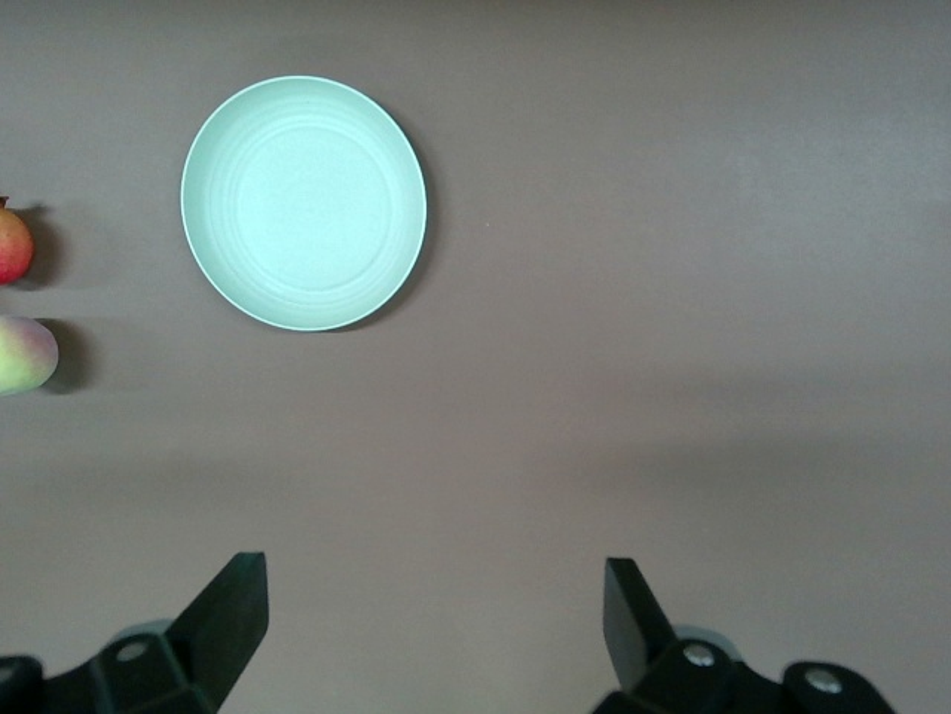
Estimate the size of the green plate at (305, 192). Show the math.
Physical size ≈ 22.6 cm
Opposite edges: (303, 76), (303, 329)
Apparent size = 329 − 76 = 253 px
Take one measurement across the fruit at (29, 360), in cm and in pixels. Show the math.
Physical size ≈ 6.6 cm
Opposite edges: (29, 319), (29, 388)
Apparent size = 388 − 319 = 69 px
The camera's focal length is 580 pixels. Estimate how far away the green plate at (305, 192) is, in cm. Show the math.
Depth = focal length × physical size / apparent size = 580 × 22.6 / 253 = 51.8 cm
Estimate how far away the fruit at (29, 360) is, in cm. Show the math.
Depth = focal length × physical size / apparent size = 580 × 6.6 / 69 = 55.5 cm
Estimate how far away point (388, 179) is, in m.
0.535
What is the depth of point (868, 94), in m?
0.516
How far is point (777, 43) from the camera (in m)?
0.512
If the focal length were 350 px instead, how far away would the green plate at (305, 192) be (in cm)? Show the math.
Depth = focal length × physical size / apparent size = 350 × 22.6 / 253 = 31.3 cm
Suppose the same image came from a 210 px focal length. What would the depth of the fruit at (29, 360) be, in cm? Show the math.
Depth = focal length × physical size / apparent size = 210 × 6.6 / 69 = 20.1 cm
